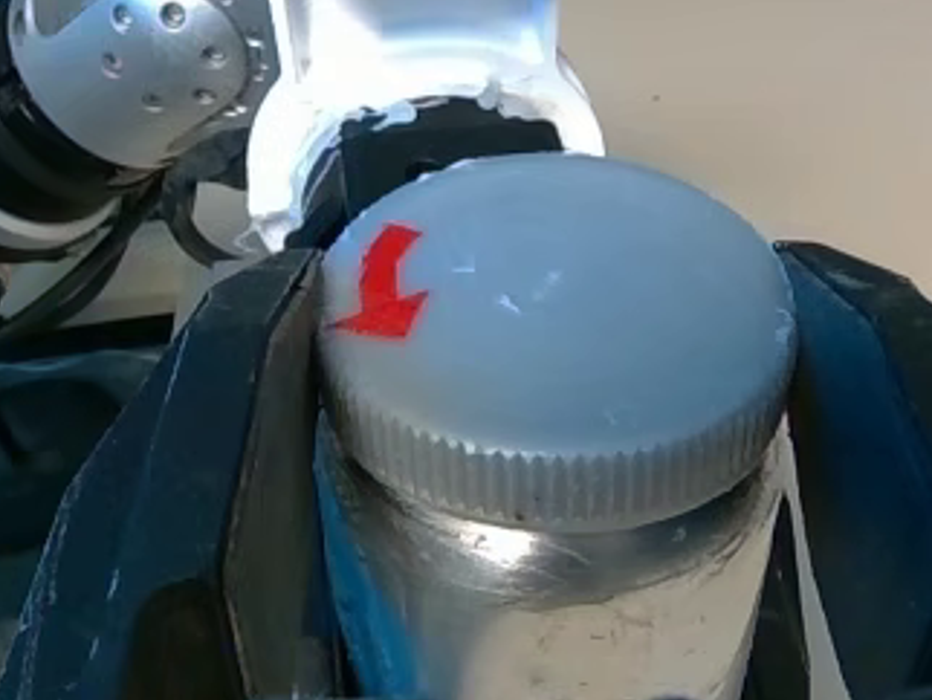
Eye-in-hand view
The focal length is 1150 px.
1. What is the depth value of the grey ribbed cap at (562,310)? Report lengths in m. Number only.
0.118
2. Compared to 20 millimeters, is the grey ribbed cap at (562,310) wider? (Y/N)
Y
